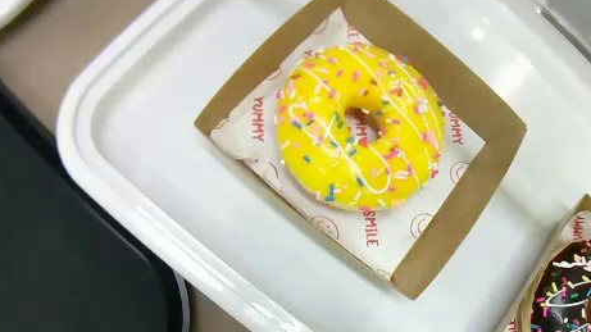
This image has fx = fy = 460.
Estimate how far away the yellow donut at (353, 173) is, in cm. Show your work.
Actual size ≈ 8.8 cm
Opposite edges: (278, 126), (442, 126)
Size in the image = 442 − 278 = 164 px
Depth = focal length × actual size / size in the image = 460 × 8.8 / 164 = 24.7 cm
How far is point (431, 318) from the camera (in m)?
0.260
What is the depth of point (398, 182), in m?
0.234
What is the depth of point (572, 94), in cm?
31.9
